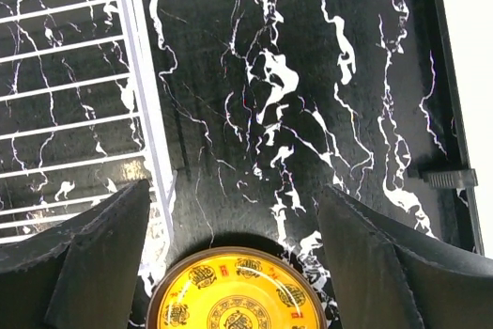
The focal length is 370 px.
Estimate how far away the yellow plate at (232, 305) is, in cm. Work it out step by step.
Actual size ≈ 14.4 cm
Edges: (149, 306), (321, 306)
Size in the image = 321 - 149 = 172 px
Distance = focal length · actual size / size in the image = 370 · 14.4 / 172 = 31.0 cm
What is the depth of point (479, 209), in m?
0.266
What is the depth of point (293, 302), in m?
0.308
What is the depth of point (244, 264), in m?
0.307
